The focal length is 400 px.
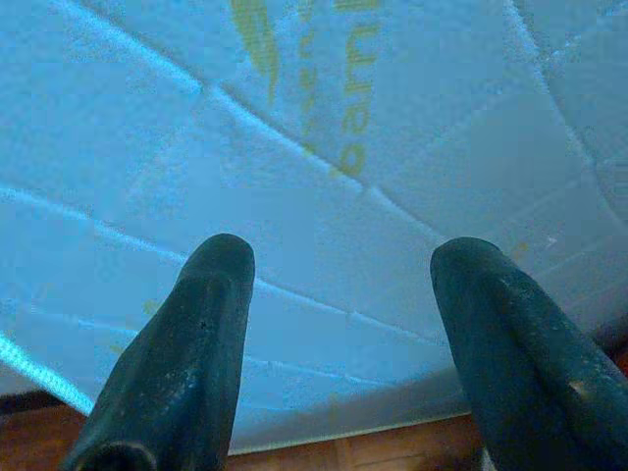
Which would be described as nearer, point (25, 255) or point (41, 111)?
point (41, 111)

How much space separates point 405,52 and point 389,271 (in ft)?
0.573

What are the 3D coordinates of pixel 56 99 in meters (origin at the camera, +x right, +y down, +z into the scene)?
(-0.117, -0.062, 0.180)

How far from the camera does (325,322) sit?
0.361 m

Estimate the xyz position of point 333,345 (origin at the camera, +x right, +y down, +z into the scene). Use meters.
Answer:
(0.017, 0.110, 0.404)

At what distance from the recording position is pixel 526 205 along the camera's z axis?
285mm

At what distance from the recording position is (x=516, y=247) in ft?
1.067

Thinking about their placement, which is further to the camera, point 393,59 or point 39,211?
point 39,211

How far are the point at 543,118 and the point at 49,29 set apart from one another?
9.65 inches

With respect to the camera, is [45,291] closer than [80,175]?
No

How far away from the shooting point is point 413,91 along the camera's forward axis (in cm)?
20.0

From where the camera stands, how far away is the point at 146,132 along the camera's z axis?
0.197 m

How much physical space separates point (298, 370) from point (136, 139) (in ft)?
1.027

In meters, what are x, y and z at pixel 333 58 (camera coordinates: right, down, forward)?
(0.008, -0.081, 0.181)

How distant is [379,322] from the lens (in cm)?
38.1

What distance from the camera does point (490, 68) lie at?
0.197 m

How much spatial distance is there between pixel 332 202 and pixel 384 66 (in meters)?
0.088

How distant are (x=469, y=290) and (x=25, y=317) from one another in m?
0.343

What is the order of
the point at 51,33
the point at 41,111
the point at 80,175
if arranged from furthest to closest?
the point at 80,175, the point at 41,111, the point at 51,33

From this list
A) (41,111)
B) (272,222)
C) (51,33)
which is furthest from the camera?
(272,222)

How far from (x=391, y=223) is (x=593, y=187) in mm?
149

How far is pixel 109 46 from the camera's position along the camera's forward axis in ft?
0.547

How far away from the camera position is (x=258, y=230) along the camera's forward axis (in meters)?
0.257
